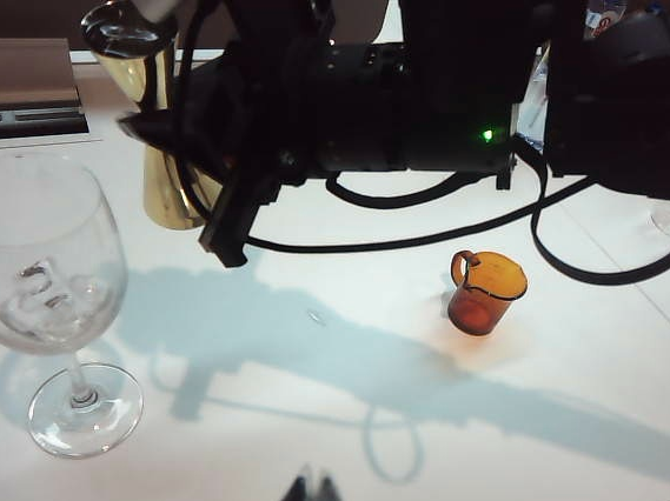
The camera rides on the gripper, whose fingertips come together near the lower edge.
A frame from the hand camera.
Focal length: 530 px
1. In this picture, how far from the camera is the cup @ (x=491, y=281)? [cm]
49.1
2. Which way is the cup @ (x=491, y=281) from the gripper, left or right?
right
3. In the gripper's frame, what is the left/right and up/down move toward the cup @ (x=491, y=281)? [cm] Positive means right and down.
[12.2, 15.7]
